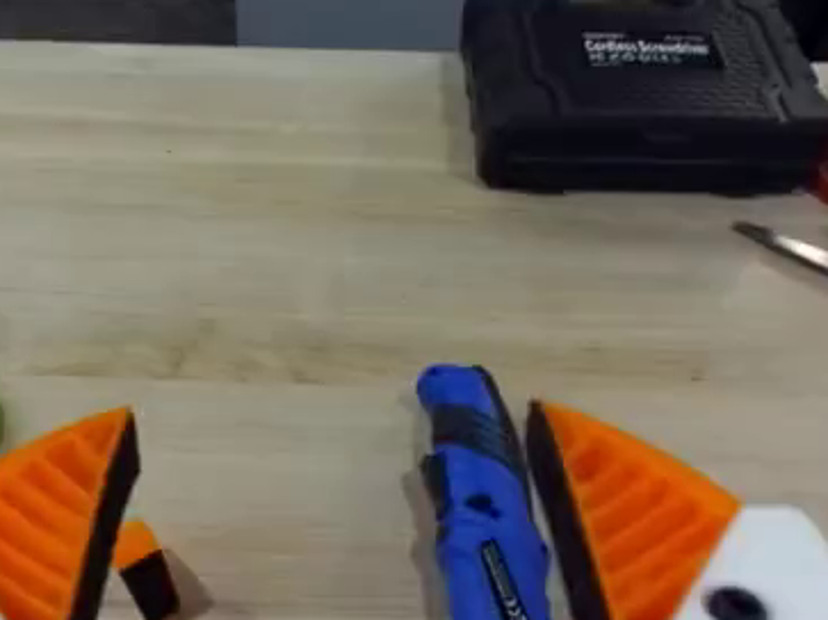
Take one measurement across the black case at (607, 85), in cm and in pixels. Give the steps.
Actual size ≈ 23.0 cm
Edges: (466, 85), (815, 85)
Size in pixels = 815 - 466 = 349 px
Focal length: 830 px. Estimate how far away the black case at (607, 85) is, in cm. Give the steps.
Depth = focal length · actual size / size in pixels = 830 · 23.0 / 349 = 54.7 cm
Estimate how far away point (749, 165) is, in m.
0.557
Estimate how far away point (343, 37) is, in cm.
158.1
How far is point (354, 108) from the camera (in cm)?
62.3
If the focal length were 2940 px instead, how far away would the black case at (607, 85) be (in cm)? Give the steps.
Depth = focal length · actual size / size in pixels = 2940 · 23.0 / 349 = 193.8 cm
